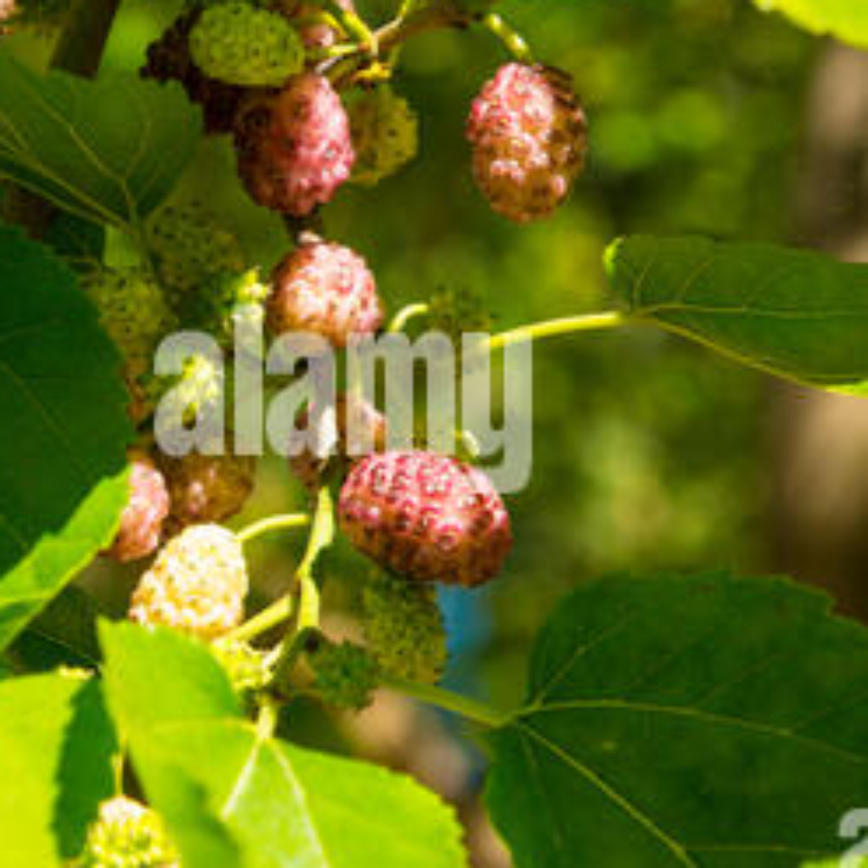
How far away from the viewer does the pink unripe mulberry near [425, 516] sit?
37 cm.

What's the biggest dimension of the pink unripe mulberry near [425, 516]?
2 cm.

